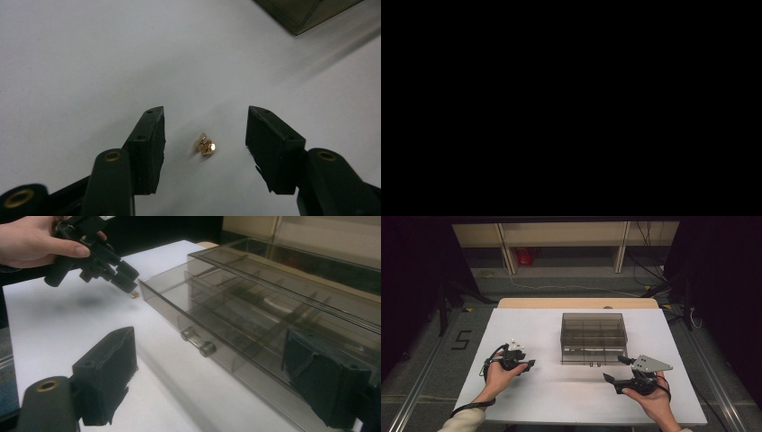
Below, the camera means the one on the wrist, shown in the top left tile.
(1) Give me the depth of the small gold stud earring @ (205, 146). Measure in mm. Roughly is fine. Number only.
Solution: 128
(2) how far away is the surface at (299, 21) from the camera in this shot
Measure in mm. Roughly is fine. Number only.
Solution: 159
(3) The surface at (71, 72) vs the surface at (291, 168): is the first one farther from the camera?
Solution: yep
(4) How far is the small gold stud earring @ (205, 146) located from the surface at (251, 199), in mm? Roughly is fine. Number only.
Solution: 42
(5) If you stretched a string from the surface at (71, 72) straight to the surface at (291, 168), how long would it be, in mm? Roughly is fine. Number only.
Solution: 164
